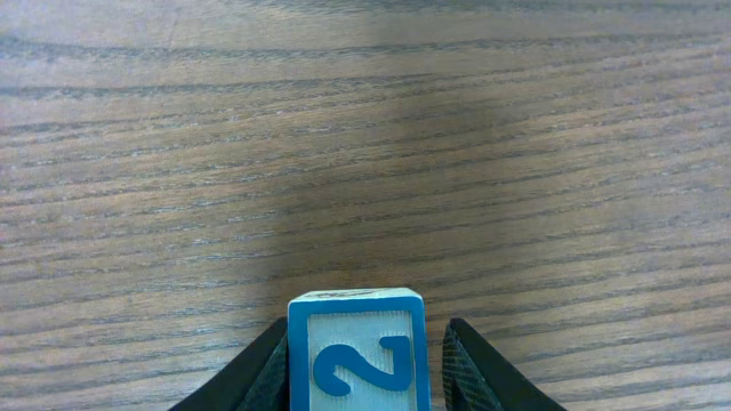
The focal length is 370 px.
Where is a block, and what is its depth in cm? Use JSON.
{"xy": [356, 329], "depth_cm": 7.8}
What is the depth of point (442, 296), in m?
0.11
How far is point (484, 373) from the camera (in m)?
0.07
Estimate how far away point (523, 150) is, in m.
0.12
